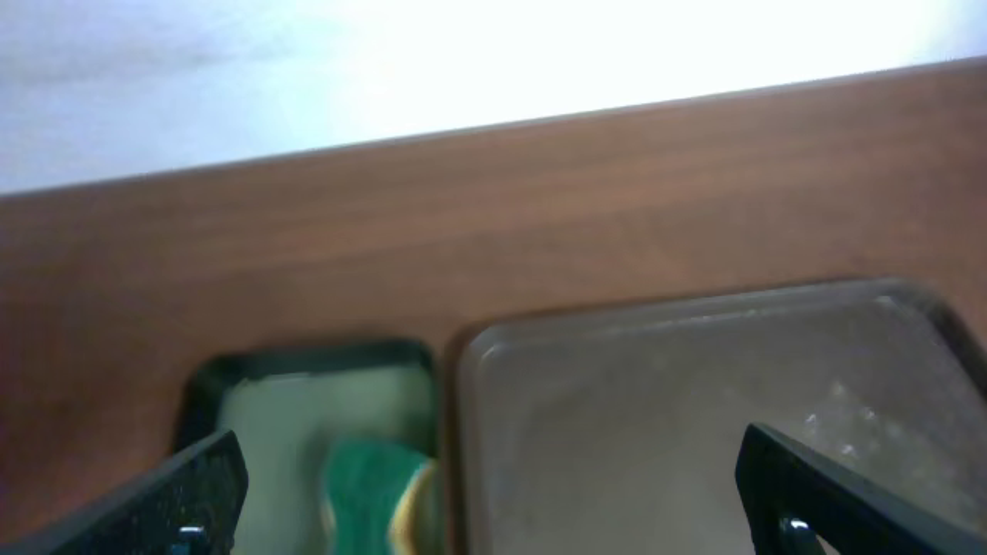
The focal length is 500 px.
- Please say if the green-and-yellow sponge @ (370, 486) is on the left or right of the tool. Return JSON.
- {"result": "left"}
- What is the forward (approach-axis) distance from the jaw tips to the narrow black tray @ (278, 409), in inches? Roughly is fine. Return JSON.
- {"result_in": 9}
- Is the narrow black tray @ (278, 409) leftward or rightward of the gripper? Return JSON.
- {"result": "left"}
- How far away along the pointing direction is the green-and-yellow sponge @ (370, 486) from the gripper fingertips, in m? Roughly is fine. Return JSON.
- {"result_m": 0.17}
